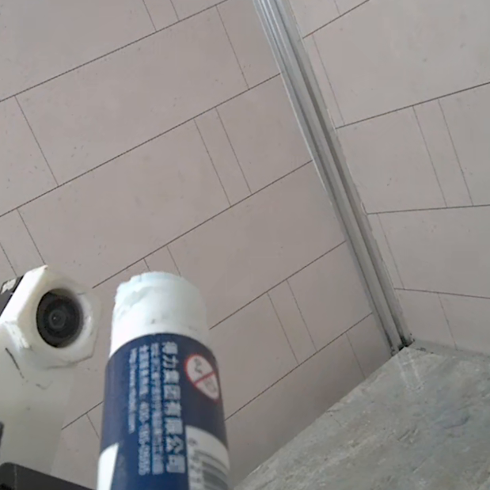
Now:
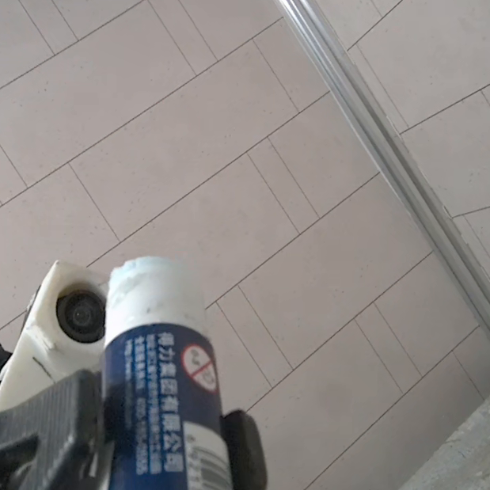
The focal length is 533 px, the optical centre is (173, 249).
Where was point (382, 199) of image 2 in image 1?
[310, 185]
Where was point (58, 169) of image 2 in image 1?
[3, 100]
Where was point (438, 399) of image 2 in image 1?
[327, 372]
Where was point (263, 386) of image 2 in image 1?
hidden
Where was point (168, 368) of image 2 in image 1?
moved
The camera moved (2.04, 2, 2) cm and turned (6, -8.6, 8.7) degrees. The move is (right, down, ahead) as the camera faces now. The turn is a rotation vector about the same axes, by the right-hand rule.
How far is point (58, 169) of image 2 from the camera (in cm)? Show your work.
Same point in image 1: (3, 100)
Lens distortion: small, but non-square pixels can throw off triangulation
Estimated depth ~ 69.5 cm
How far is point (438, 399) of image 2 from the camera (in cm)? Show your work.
Same point in image 1: (327, 372)
Lens distortion: small, but non-square pixels can throw off triangulation
Estimated depth ~ 74.9 cm
